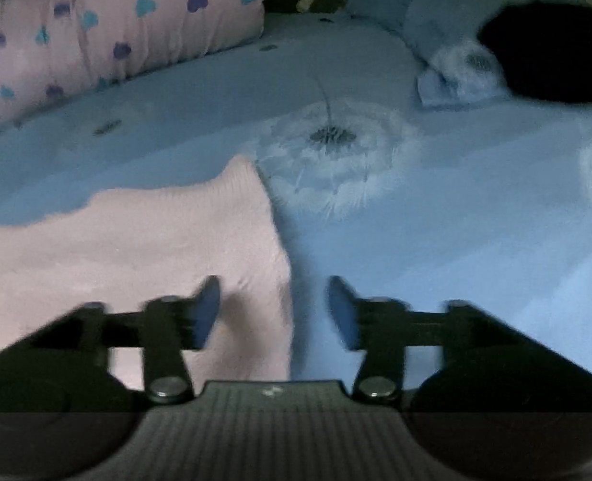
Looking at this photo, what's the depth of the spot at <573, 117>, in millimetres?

296 millimetres

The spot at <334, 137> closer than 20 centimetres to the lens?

No

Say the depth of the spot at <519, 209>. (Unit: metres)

0.23 metres

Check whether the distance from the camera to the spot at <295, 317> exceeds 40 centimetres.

No

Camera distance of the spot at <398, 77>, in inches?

17 inches

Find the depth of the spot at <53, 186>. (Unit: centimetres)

37 centimetres

